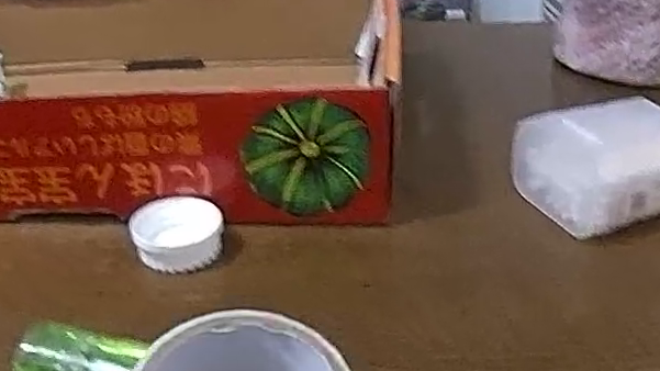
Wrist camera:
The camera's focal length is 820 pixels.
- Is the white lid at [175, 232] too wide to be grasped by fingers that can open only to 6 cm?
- no
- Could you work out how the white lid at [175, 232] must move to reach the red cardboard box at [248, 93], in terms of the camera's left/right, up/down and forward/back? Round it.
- 3 cm right, then 6 cm up, then 2 cm back
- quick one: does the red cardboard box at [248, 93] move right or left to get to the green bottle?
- left
